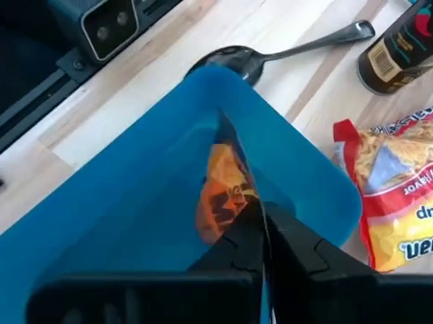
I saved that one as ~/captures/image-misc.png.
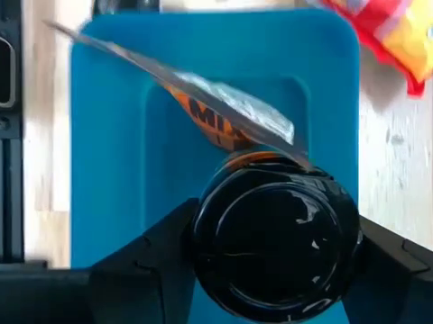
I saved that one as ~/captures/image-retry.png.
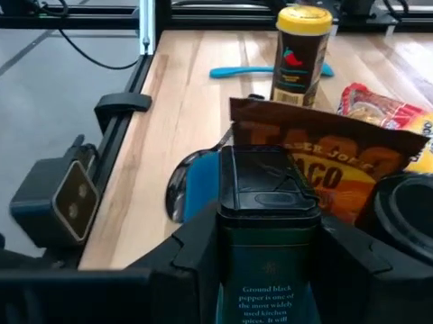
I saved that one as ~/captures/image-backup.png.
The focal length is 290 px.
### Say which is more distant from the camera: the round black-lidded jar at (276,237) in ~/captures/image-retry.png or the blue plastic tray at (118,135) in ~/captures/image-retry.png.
The blue plastic tray lies farther out.

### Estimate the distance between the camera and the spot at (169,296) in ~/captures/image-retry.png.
About 67 mm.

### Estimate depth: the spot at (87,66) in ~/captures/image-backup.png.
Estimated at 2303 mm.

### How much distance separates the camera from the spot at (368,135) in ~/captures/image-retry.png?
It's 181 mm away.

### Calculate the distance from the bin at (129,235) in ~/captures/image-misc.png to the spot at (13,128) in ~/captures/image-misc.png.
roughly 112 mm

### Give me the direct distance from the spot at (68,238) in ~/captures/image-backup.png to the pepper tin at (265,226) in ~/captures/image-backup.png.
Estimated: 161 mm.

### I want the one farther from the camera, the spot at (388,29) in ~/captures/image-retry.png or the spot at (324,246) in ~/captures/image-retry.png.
the spot at (388,29) in ~/captures/image-retry.png

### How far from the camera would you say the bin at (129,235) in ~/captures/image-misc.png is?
Approximately 204 mm.

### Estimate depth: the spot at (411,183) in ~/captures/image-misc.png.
Roughly 196 mm from the viewpoint.

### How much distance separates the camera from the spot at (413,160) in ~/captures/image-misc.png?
It's 197 mm away.

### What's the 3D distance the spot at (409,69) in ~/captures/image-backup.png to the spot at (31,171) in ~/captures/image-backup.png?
approx 487 mm

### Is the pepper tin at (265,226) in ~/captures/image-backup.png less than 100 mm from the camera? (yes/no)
Yes.

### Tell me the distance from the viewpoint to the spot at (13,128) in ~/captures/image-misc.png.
Looks like 214 mm.

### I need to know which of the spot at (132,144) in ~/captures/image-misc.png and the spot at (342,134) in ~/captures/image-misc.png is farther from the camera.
The spot at (342,134) in ~/captures/image-misc.png is further away.

